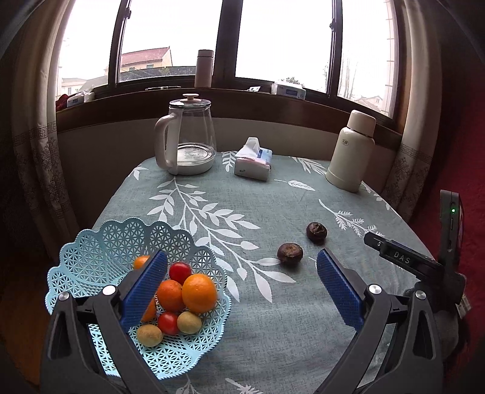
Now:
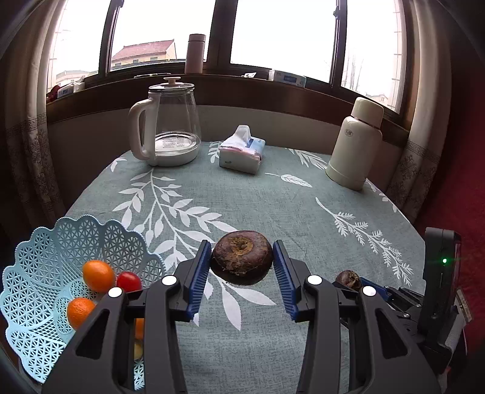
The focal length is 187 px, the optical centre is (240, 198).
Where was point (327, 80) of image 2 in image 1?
[325, 90]
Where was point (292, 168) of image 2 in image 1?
[296, 174]
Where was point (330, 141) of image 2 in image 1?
[328, 148]
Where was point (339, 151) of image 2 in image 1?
[336, 158]
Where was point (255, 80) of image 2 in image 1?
[259, 93]
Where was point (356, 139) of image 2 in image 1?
[352, 147]
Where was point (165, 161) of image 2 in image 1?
[186, 171]
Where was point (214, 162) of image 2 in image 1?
[229, 171]
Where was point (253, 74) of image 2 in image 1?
[257, 88]
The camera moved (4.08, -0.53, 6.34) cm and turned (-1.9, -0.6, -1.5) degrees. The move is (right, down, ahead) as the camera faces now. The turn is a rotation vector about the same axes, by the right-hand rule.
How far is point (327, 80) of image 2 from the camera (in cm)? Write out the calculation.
Match in image 1: (325, 90)
Lens distortion: too large to triangulate
Depth by eye ~ 69.7 cm
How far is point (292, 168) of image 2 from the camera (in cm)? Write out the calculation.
Match in image 1: (296, 174)
Lens distortion: small
Corrected for the turn = (296, 174) rotated by (1.9, 0.6, 1.5) degrees = (299, 169)
Shift in x = 299 - 292 = 7 px, too small to triangulate
Depth by eye ~ 48.6 cm
